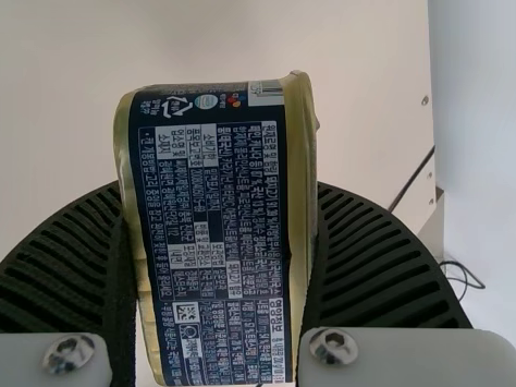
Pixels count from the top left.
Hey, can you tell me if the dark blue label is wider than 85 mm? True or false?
False

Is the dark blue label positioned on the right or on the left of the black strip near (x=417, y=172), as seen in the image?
Left

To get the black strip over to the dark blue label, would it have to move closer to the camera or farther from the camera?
Closer

